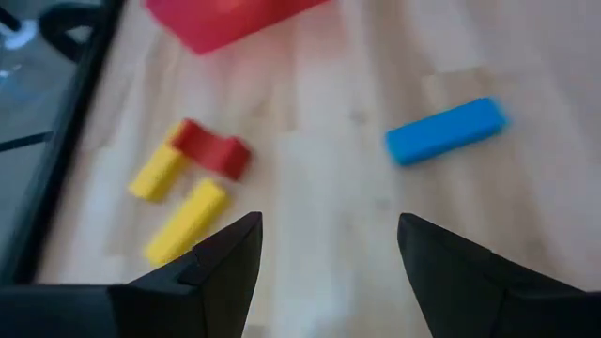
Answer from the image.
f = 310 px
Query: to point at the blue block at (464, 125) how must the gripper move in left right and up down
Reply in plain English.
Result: To face the blue block at (464, 125) head-on, the hand should translate 9.9 cm right and 1.5 cm up.
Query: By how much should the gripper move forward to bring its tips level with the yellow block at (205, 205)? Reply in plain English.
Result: Looking down the gripper's axis, the fingertips are behind the yellow block at (205, 205) by 11.8 cm.
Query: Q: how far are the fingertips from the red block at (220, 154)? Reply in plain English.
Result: The straight-line distance between the gripper tips and the red block at (220, 154) is 16.6 cm.
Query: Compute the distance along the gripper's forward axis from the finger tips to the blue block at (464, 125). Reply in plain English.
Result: Looking down the gripper's axis, the fingertips are behind the blue block at (464, 125) by 10.9 cm.
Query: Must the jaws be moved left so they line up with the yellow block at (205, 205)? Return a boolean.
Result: true
